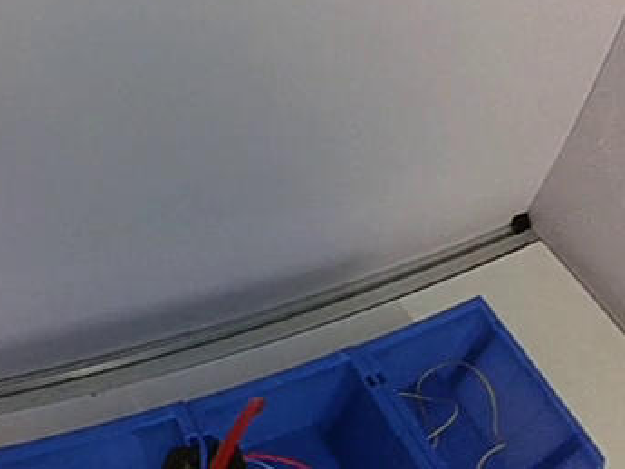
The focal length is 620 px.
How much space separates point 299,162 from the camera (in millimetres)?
547

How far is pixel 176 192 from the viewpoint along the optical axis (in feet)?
1.61

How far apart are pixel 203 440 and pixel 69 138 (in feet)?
0.78

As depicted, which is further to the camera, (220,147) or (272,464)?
(272,464)

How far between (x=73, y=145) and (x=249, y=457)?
31.8 cm

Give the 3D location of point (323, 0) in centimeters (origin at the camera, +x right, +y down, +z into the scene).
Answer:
(1.1, -17.0, 43.1)

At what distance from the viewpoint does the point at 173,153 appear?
1.510 ft

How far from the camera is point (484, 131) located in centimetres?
67.7

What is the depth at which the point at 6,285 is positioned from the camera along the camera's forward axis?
0.47 metres

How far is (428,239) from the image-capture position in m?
0.79

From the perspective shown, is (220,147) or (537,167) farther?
(537,167)

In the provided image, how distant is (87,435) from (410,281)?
1.511 ft

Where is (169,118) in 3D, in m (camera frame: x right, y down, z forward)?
(-0.104, -0.084, 0.434)

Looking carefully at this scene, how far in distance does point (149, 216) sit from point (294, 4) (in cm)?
20.7

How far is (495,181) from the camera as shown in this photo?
2.553 ft

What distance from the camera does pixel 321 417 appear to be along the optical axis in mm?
575

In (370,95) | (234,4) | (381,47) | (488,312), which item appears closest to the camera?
(234,4)

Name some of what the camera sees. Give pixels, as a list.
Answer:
- single red cable (223, 464)
